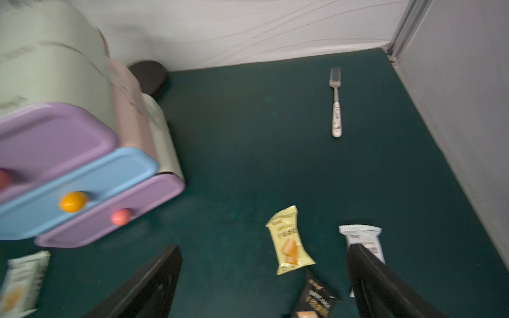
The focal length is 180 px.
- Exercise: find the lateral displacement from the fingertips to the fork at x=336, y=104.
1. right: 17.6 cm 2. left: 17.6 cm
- 1
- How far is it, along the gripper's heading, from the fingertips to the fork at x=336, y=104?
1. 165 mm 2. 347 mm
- 2
